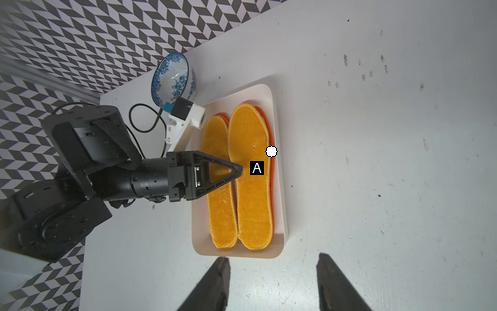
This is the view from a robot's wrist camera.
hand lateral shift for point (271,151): right 19 mm
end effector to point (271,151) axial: 223 mm
